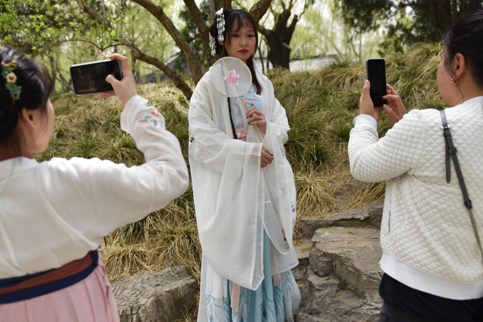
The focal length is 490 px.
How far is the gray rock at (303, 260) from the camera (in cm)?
341.6
